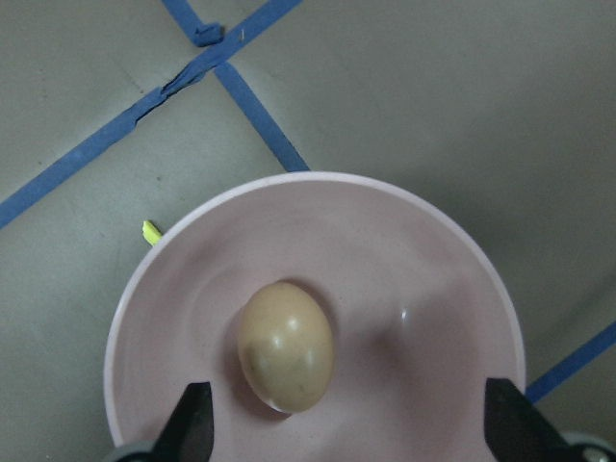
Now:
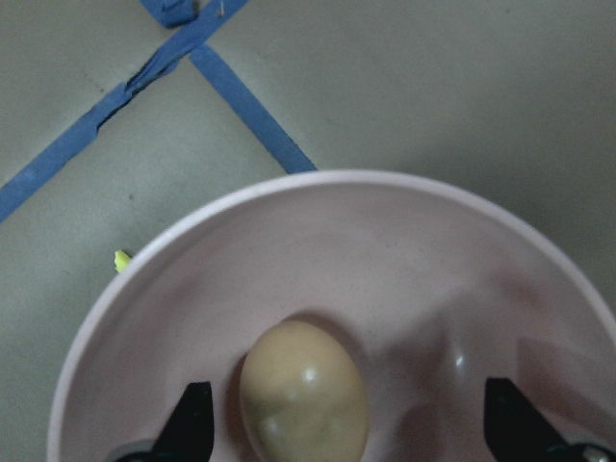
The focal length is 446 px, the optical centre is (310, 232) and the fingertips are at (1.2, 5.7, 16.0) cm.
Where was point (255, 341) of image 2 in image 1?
[251, 296]
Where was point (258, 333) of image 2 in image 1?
[253, 291]
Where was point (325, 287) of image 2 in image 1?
[308, 260]
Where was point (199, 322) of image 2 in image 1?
[210, 280]
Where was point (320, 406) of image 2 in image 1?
[298, 345]
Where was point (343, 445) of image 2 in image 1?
[313, 374]
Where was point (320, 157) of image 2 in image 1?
[312, 159]
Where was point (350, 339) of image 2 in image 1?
[325, 302]
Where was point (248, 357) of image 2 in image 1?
[246, 308]
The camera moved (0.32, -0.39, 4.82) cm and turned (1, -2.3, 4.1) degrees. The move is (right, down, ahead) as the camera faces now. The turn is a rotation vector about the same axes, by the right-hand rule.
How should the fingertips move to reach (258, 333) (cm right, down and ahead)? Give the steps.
Same point in image 1: (253, 291)
Lens distortion: small
Without the rotation = (253, 291) rotated by (-1, 2.3, -4.1) degrees = (276, 302)
Shift in y = 302 - 333 = -31 px
Pixels from centre = 302 - 232 = 70 px
Depth = (focal length × move down - pixels from centre × move ahead) / shift = (446 × (-0.39) - 70 × 4.82) / (-31) = (-173.94 - 337.4) / (-31) = -511.34 / (-31) = 16.5 cm
Right of the camera = (x - centre x) × depth / focal length = (258 - 310) × 16.5 / 446 = -1.9 cm
Down from the camera = (y - centre y) × depth / focal length = (333 - 232) × 16.5 / 446 = 3.7 cm
From the fingertips = (right, down, depth) - fingertips = (-1.9, 3.7, 16.5) - (1.2, 5.7, 16.0) = (-3.1, -2.0, 0.5) cm
If I closed now, would that point be between the fingertips? no
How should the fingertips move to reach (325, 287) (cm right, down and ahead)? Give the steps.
Same point in image 1: (308, 260)
Lens distortion: small
Without the rotation = (308, 260) rotated by (-1, 2.3, -4.1) degrees = (328, 267)
Shift in y = 267 - 287 = -20 px
Pixels from centre = 267 - 232 = 35 px
Depth = (focal length × move down - pixels from centre × move ahead) / shift = (446 × (-0.39) - 35 × 4.82) / (-20) = (-173.94 - 168.7) / (-20) = -342.64 / (-20) = 17.1 cm
Right of the camera = (x - centre x) × depth / focal length = (325 - 310) × 17.1 / 446 = 0.6 cm
Down from the camera = (y - centre y) × depth / focal length = (287 - 232) × 17.1 / 446 = 2.1 cm
From the fingertips = (right, down, depth) - fingertips = (0.6, 2.1, 17.1) - (1.2, 5.7, 16.0) = (-0.6, -3.6, 1.1) cm
If I closed now, would that point be between the fingertips? no
